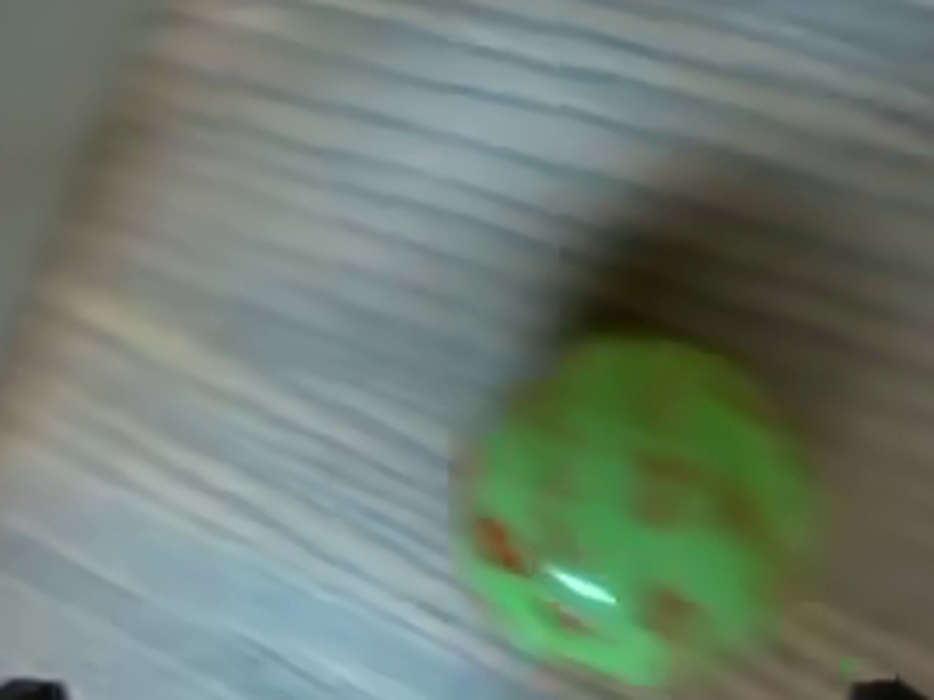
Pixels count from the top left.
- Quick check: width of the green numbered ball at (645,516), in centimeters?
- Looks like 6.1 centimeters.
